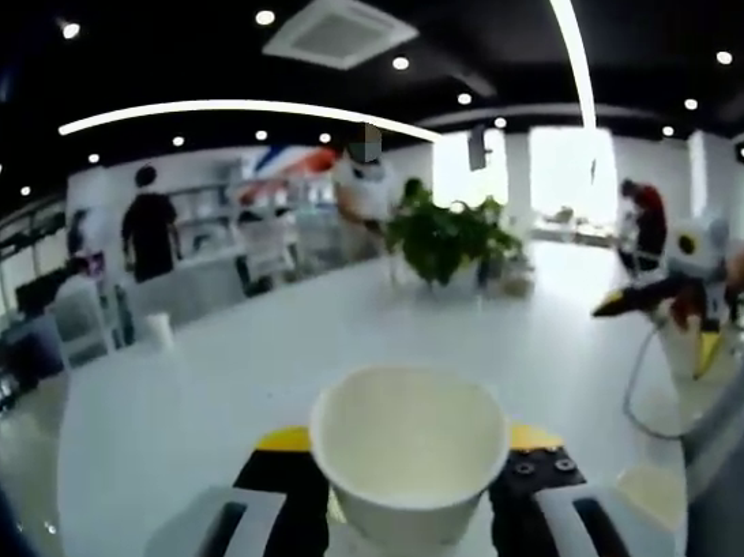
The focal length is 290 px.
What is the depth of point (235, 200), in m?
4.232
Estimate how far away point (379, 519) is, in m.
0.071
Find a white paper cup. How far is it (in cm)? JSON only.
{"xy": [408, 440], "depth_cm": 10.4}
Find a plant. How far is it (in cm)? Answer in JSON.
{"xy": [439, 239], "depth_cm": 73.0}
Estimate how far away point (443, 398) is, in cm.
11.1
